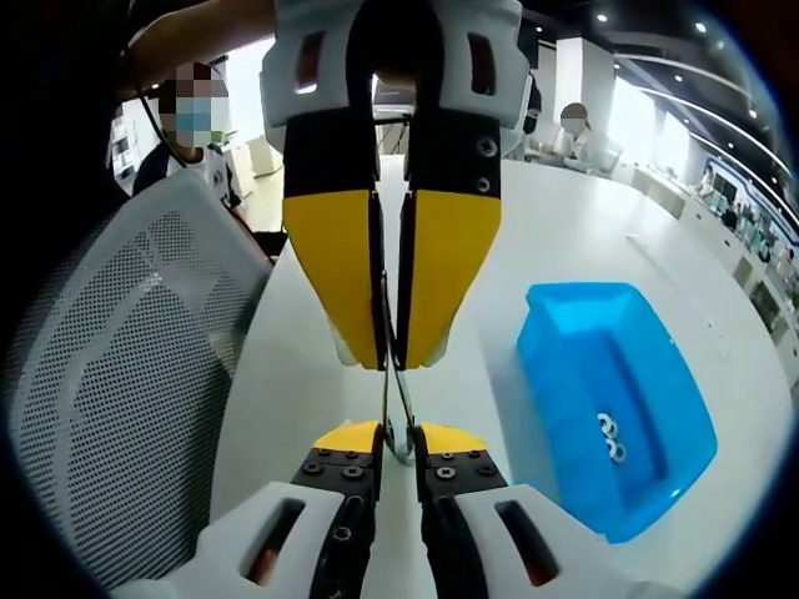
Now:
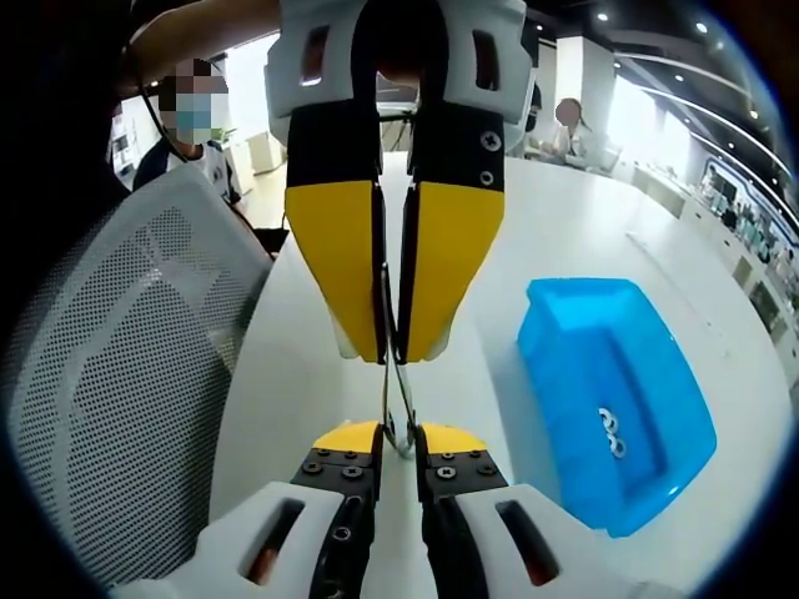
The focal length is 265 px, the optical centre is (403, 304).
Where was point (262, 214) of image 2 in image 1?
[262, 216]
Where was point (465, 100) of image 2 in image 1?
[460, 105]
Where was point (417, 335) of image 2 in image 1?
[416, 341]
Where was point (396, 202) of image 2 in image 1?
[393, 209]
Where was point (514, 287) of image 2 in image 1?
[514, 292]
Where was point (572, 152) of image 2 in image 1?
[573, 155]
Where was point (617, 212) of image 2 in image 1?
[617, 214]
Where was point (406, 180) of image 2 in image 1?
[403, 186]
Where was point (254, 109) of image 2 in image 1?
[253, 112]
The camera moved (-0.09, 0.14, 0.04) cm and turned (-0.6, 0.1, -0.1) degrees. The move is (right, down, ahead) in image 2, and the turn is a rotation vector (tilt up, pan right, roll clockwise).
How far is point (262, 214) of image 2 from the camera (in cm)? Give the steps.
Same point in image 1: (262, 216)
Lens distortion: too large to triangulate
Estimated depth ≈ 209.9 cm
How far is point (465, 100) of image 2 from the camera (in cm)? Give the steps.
Same point in image 1: (460, 105)
Lens distortion: too large to triangulate
Estimated depth ≈ 5.0 cm
